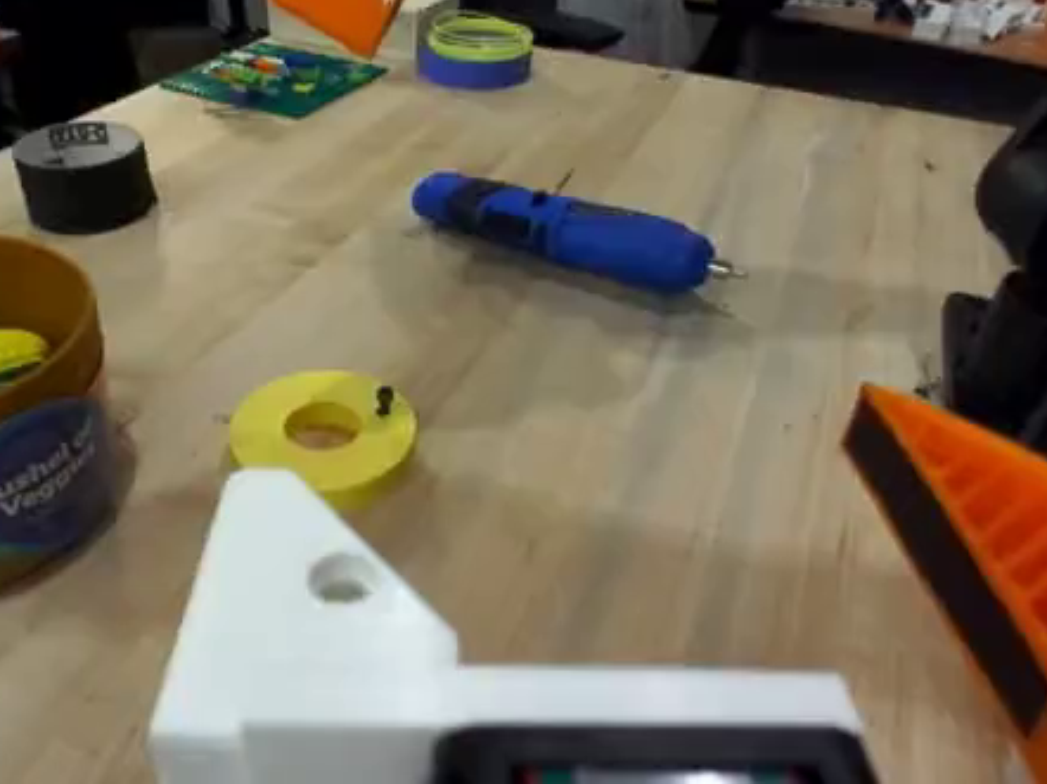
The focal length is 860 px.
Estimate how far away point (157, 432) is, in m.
0.428
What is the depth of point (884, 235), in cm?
63.4
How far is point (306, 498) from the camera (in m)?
0.148
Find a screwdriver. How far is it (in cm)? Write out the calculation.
Position in the image: (628, 247)
Endpoints: (413, 193), (741, 275)
Size in pixels = √((741 − 413)² + (275 − 193)²) = 338 px
True size ≈ 22.9 cm
Depth = focal length × true size ÷ size in pixels = 860 × 22.9 ÷ 338 = 58.3 cm
